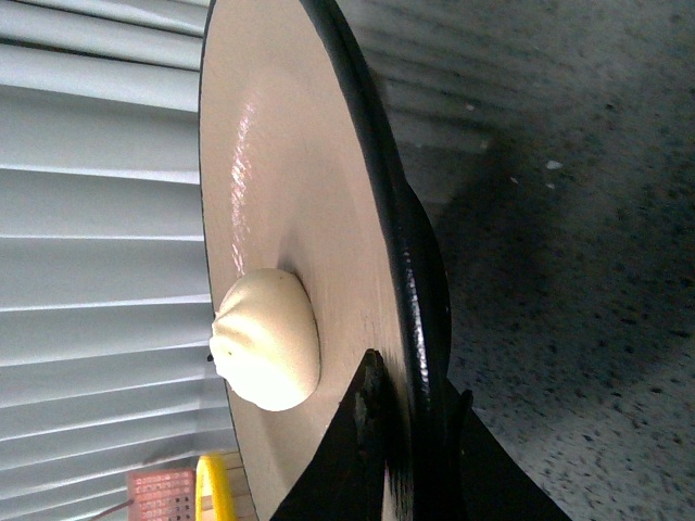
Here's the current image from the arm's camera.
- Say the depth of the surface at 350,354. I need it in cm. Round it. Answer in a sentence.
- The distance between the lens and the surface at 350,354 is 14 centimeters.
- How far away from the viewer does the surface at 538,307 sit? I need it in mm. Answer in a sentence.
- From where the picture was taken, the surface at 538,307 is about 142 millimeters away.
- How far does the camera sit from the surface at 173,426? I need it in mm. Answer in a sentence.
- Measured from the camera, the surface at 173,426 is 1130 millimeters away.
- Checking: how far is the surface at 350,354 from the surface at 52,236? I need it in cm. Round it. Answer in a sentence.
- The actual distance between the surface at 350,354 and the surface at 52,236 is close to 63 centimeters.
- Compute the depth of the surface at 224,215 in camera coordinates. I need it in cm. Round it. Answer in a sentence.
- In this image, the depth of the surface at 224,215 is roughly 24 centimeters.
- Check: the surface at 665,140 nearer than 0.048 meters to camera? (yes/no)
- no
